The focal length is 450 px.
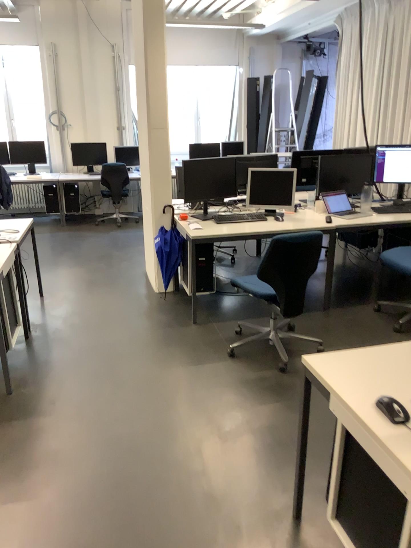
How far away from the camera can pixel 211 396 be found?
8.79 ft

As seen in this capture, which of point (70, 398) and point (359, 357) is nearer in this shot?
point (359, 357)

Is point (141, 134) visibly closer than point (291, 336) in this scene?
No

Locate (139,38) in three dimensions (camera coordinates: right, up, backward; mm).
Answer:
(-530, 1858, -3680)

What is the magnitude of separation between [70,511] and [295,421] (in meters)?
1.20

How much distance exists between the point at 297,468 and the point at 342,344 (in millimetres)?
1533

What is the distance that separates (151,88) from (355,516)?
336 cm

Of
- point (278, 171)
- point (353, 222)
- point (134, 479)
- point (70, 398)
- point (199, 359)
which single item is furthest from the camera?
point (278, 171)

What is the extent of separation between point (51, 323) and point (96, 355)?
712 mm

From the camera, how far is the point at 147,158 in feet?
12.8

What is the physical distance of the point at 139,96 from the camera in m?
3.80

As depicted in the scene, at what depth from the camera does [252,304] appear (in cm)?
392

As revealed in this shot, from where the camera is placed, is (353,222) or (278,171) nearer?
(353,222)

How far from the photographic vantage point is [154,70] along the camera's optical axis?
3.72 metres

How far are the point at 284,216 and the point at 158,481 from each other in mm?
2548

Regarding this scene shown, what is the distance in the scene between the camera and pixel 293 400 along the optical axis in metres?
2.63

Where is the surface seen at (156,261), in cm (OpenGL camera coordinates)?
(-44, 6, -418)

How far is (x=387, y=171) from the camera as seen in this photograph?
442 cm

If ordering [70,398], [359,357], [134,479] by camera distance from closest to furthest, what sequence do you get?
1. [359,357]
2. [134,479]
3. [70,398]

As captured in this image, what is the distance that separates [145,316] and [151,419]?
54.9 inches

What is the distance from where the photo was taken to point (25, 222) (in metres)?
3.80

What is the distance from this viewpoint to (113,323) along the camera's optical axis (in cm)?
366

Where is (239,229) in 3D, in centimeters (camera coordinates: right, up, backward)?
(28, 30, -356)
